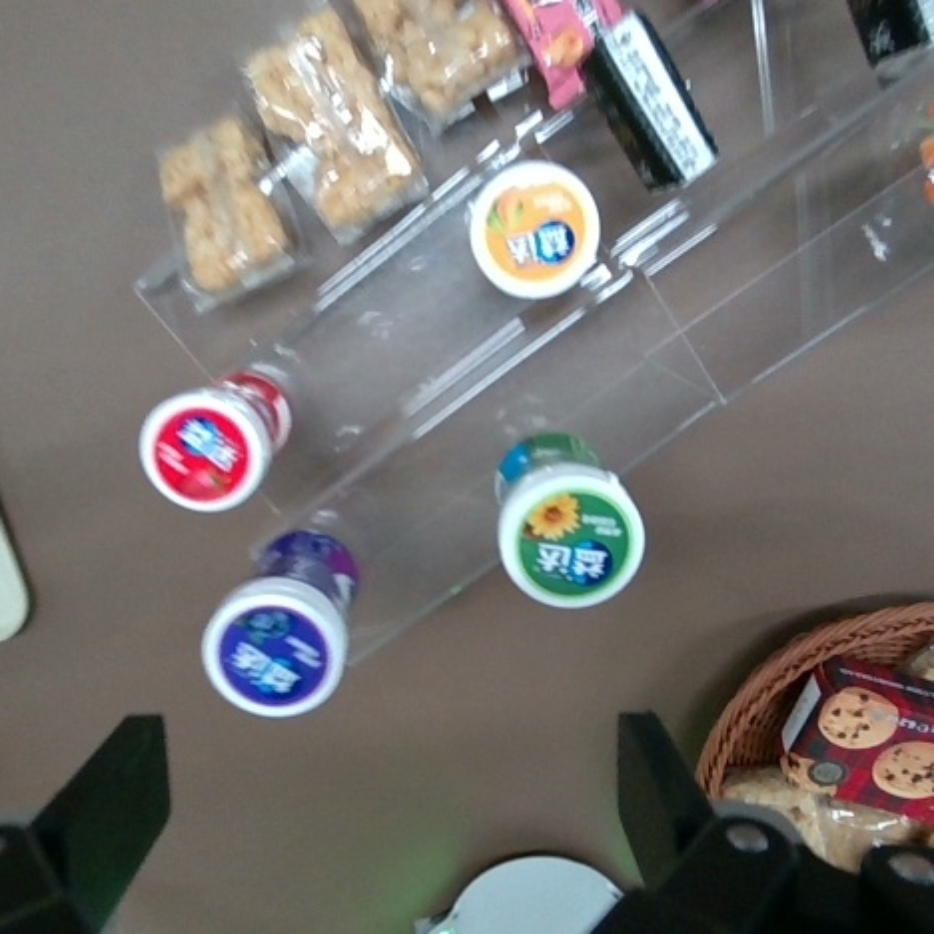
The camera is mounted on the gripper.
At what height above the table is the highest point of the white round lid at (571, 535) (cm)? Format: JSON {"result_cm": 23.1}
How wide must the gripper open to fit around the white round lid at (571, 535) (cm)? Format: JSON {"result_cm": 5.5}
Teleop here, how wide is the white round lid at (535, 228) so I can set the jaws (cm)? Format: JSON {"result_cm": 5.4}
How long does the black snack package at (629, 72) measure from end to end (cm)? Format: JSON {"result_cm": 7.2}
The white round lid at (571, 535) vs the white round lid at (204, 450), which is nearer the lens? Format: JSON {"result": "white round lid at (571, 535)"}
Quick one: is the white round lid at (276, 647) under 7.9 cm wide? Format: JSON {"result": true}
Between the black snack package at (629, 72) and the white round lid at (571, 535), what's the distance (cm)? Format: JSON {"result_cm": 20.5}
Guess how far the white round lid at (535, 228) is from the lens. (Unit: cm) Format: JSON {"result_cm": 32.4}
